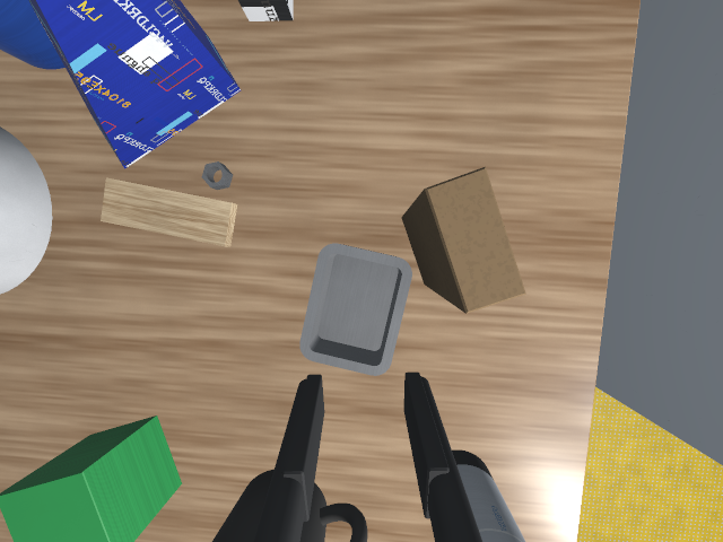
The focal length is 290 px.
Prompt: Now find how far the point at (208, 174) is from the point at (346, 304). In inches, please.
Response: 5.2 in

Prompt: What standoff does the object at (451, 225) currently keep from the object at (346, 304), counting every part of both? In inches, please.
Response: 0.3 in

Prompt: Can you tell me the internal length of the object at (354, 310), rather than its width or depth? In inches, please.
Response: 2.5 in

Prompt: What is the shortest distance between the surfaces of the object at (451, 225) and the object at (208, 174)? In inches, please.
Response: 4.8 in

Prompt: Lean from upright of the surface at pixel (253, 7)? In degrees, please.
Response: 0 deg

